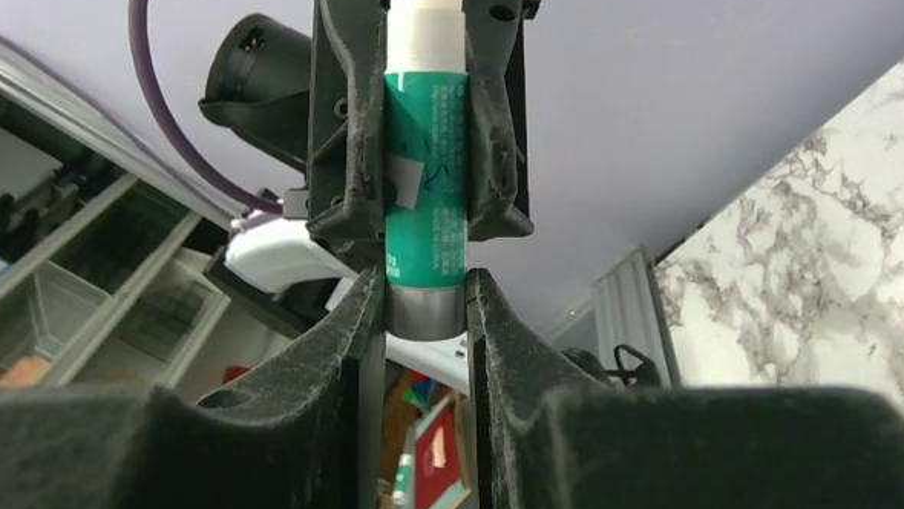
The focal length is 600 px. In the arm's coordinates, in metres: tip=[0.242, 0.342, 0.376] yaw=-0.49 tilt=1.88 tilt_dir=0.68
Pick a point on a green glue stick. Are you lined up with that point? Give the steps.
Green glue stick: at (425, 160)
Going straight down, the gripper lands: below the image
Error right in the image ~ 0.027 m
Error up in the image ~ -0.010 m (measured parallel to the ground, though from here the point appears above the landing spot)
Image right, in the arm's axes = (cos(yaw), sin(yaw)) = (cos(-0.49), sin(-0.49)) = (0.882, -0.471)
Image up, in the arm's axes = (-sin(yaw), cos(yaw)) = (0.471, 0.882)
Move = error right * image right + error up * image up = 0.027 * (0.882, -0.471) + (-0.010) * (0.471, 0.882) = (0.019, -0.022) m
Target = tip + move = (0.242, 0.342) + (0.019, -0.022) = (0.261, 0.320) m
Distance to move = sqrt(0.019**2 + (-0.022)**2) = 0.029 m
Lined up (within 0.02 m)? 0.029 >= 0.02, so no
